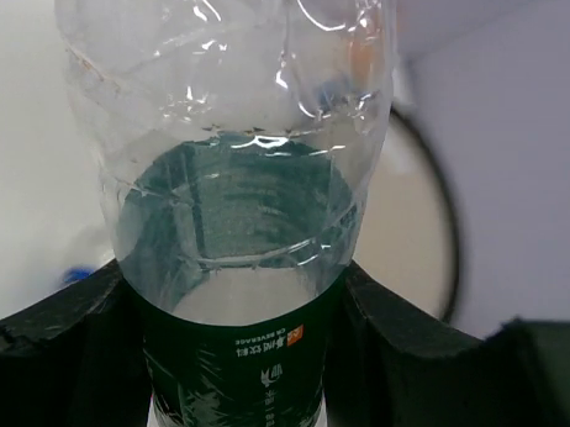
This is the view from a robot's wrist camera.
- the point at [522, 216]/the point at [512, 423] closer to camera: the point at [512, 423]
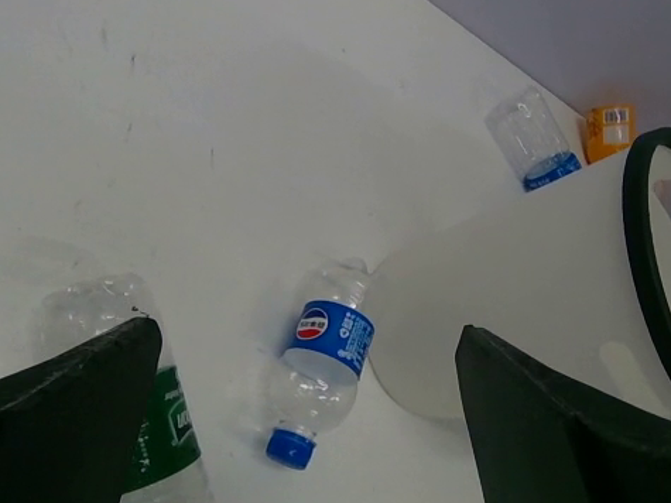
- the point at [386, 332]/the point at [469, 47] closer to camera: the point at [386, 332]
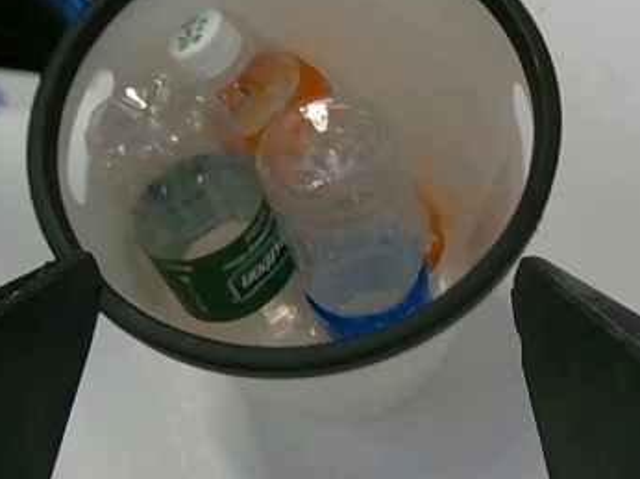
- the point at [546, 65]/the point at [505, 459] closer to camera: the point at [546, 65]
